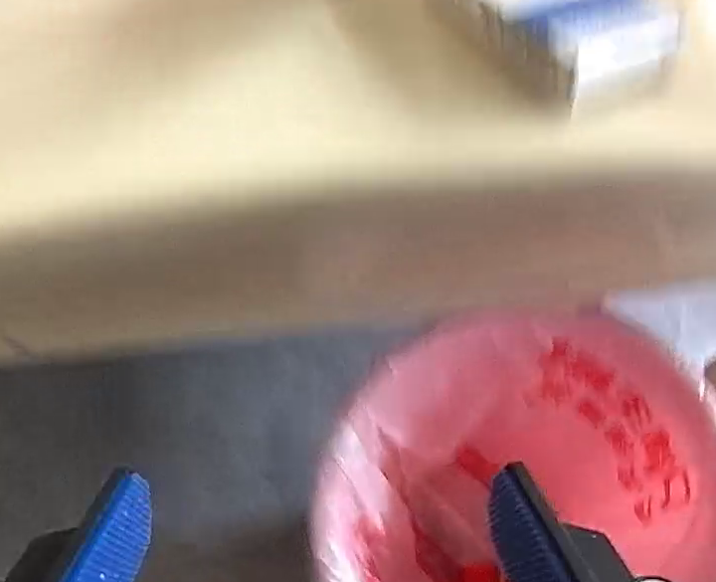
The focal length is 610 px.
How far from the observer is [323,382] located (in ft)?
2.12

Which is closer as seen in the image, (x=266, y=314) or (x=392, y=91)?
(x=392, y=91)

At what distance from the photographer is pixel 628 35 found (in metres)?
0.17

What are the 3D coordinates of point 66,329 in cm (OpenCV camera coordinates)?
(-11.2, 1.4, 21.5)

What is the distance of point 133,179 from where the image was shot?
0.603 feet

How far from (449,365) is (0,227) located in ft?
0.93

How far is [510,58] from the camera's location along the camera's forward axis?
194mm

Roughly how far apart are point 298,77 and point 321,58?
0.043 feet

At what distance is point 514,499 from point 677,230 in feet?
0.49

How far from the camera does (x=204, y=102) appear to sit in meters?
0.20

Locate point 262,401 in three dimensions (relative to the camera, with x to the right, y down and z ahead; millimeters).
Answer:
(-101, 117, 637)

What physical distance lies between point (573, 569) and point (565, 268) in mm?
154

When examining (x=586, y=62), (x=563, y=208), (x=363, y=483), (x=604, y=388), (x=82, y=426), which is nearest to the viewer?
(x=586, y=62)

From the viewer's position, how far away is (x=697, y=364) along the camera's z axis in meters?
0.62

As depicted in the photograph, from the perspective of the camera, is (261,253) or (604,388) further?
(604,388)

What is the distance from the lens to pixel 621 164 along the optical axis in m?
0.18

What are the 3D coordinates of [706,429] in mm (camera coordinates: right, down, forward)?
(215, 81, 326)

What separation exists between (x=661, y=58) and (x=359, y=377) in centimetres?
50.4

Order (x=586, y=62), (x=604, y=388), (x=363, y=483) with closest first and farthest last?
(x=586, y=62)
(x=363, y=483)
(x=604, y=388)

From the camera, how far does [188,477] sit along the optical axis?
0.60m

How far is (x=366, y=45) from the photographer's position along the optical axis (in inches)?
8.32

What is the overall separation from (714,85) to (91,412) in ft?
2.16

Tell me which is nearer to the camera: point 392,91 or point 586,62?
point 586,62
